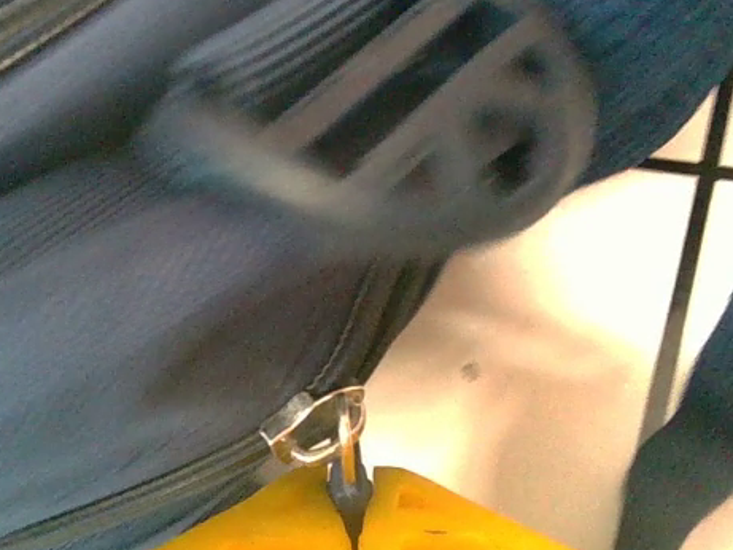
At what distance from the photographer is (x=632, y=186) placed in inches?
5.71

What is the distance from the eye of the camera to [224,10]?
5.9 centimetres

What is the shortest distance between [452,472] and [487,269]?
4.7cm

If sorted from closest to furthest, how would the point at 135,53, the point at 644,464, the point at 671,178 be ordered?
the point at 135,53 → the point at 644,464 → the point at 671,178

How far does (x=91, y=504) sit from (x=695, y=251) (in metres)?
0.12

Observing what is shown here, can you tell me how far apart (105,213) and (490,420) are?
0.316 ft

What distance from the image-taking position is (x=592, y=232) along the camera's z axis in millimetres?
143

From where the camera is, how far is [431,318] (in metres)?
0.15

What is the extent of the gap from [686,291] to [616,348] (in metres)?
0.02

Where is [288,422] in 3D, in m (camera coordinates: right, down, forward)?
(-0.010, 0.019, 0.081)

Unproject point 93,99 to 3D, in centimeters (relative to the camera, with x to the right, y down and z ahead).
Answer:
(-2.5, -1.6, 5.7)

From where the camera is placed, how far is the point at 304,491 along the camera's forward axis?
8.3 centimetres

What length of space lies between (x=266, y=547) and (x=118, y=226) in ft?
0.13

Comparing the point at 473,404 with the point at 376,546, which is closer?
the point at 376,546

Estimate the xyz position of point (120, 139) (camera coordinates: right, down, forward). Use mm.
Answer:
(-24, -13, 60)

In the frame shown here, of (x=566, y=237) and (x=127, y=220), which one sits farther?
(x=566, y=237)

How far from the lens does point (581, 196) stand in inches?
5.82

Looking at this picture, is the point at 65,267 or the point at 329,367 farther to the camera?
the point at 329,367

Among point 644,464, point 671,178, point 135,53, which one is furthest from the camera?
point 671,178

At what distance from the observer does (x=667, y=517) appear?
0.12 m

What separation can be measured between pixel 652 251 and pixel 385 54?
98 mm

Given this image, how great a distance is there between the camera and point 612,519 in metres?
0.12

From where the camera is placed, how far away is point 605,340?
13.3cm
